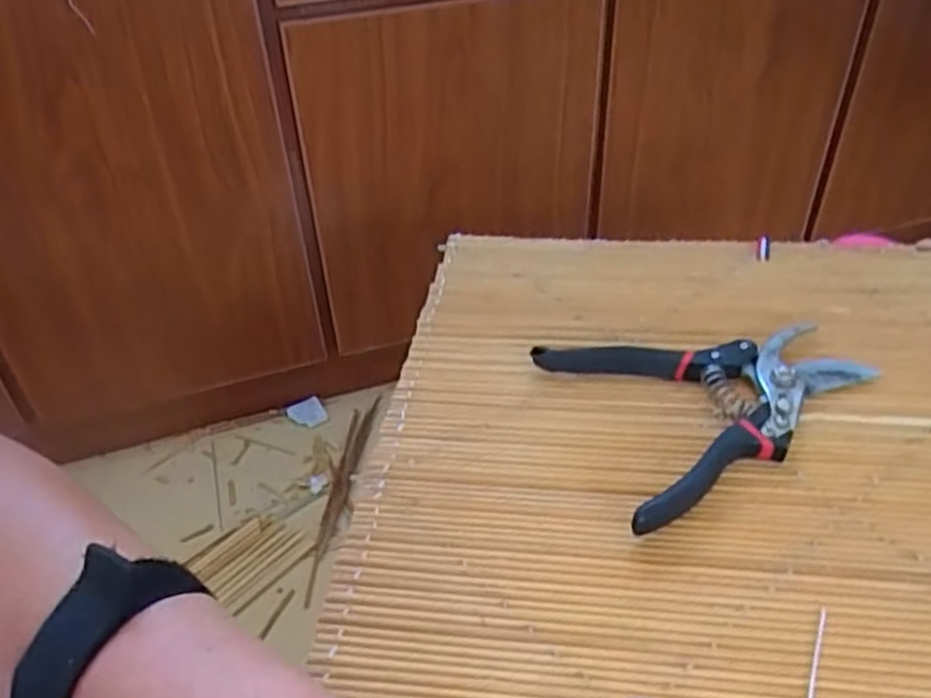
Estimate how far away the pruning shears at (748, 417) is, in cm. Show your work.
Opposite edges: (638, 508), (879, 375)
True size across the line of sight: about 16.1 cm
Size in pixels = sqrt((879 - 638)^2 + (508 - 375)^2) = 275 px
Focal length: about 770 px
Distance from the camera = focal length * true size / size in pixels = 770 * 16.1 / 275 = 45.1 cm
